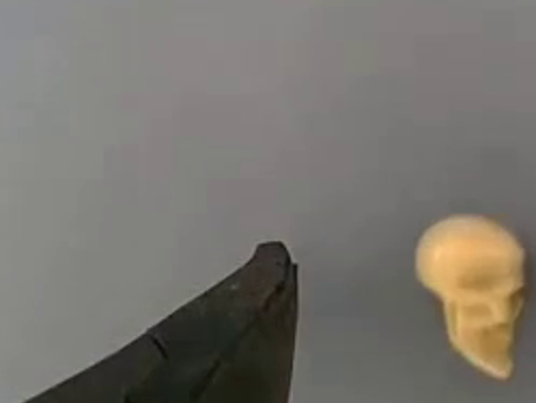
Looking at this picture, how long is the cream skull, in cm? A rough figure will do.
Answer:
2
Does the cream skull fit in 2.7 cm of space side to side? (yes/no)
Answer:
yes
